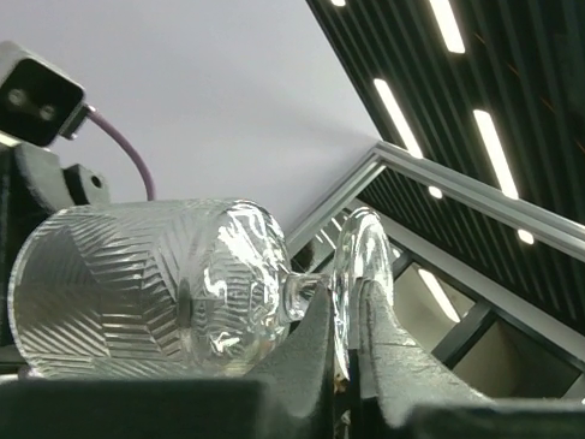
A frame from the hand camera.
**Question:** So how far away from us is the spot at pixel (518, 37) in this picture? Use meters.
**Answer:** Close to 2.095 m.

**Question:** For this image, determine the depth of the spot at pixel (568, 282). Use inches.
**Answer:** Roughly 129.4 in from the viewpoint.

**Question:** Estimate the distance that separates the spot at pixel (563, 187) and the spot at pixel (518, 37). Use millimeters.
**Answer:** I get 897 mm.

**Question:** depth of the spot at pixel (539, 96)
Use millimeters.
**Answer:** Maybe 2241 mm.

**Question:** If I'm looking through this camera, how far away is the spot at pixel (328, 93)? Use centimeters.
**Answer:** 83.3 cm from the camera.

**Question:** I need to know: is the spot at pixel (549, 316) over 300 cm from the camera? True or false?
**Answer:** true

